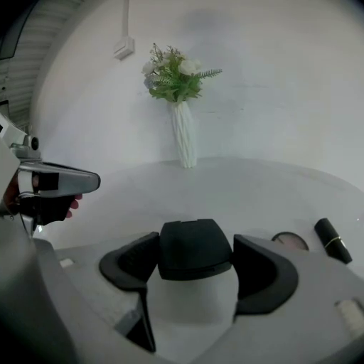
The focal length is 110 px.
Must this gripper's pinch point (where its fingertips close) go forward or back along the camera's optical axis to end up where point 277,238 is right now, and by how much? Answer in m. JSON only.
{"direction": "back", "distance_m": 0.020}

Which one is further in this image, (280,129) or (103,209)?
(280,129)

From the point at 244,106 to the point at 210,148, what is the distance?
8.05 inches

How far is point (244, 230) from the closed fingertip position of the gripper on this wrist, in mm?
84

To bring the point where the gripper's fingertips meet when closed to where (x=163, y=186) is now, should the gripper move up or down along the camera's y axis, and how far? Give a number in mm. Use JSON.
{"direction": "up", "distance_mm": 42}

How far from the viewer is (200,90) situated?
313 mm

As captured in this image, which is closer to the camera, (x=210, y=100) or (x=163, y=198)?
(x=163, y=198)

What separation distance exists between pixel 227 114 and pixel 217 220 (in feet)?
1.194

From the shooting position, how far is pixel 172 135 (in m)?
0.429

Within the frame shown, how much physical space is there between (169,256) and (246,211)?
0.137 metres

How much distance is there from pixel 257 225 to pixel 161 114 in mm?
476

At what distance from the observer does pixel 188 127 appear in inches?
11.74

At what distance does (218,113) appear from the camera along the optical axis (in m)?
0.334

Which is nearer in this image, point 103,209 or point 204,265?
point 204,265

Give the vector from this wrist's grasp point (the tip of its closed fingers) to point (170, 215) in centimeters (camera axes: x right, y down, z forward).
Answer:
(-2.8, 0.9, 8.3)

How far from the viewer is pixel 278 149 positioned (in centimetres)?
31.1

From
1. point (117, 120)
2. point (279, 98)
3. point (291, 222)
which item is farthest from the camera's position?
point (117, 120)

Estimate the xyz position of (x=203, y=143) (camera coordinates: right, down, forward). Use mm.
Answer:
(84, -155, 408)

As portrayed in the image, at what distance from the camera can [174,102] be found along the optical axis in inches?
10.89

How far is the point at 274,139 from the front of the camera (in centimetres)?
30.1

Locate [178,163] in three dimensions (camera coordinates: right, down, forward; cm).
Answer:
(-1.4, -7.7, 43.7)

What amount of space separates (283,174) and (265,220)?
0.192 meters

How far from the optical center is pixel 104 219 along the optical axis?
0.214 m

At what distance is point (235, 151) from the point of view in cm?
38.0

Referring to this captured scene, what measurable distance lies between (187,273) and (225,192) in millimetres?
172

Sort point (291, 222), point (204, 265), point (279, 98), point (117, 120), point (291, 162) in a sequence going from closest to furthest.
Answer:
point (204, 265) < point (291, 222) < point (279, 98) < point (291, 162) < point (117, 120)

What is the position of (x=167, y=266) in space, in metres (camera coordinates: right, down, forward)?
(-0.015, 0.077, 0.084)
